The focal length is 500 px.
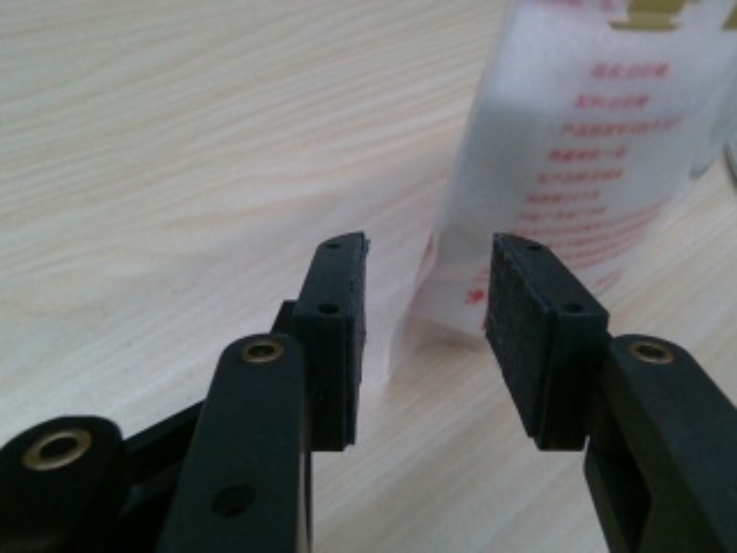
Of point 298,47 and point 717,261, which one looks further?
point 298,47

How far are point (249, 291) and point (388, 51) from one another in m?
0.169

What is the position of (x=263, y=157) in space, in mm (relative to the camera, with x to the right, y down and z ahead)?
(-44, -50, 214)

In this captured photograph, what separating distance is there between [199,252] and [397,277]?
0.237ft

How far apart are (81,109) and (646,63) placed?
221 mm

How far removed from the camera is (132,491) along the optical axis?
6.4 cm

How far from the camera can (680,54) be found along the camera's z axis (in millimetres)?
79

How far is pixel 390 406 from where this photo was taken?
15.7 centimetres

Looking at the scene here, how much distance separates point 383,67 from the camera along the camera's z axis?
26.4 cm

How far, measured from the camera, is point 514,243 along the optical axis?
4.28 inches

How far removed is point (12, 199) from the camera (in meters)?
0.187

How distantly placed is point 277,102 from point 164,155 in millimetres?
59

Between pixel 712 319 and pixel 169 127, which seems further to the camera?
pixel 169 127

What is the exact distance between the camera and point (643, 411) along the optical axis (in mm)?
59

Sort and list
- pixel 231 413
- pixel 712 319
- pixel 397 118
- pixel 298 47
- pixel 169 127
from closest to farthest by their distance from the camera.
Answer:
pixel 231 413 → pixel 712 319 → pixel 169 127 → pixel 397 118 → pixel 298 47

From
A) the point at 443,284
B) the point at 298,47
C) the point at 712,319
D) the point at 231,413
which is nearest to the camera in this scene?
the point at 231,413

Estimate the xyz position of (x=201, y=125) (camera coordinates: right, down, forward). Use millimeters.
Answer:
(-72, -66, 221)

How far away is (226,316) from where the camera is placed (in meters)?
0.169

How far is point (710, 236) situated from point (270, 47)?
23.4 cm

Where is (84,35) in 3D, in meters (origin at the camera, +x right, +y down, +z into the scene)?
(-0.137, -0.117, 0.248)

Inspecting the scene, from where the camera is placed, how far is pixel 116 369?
15.5 centimetres

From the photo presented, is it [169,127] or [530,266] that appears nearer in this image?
[530,266]

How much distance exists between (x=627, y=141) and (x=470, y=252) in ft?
0.130
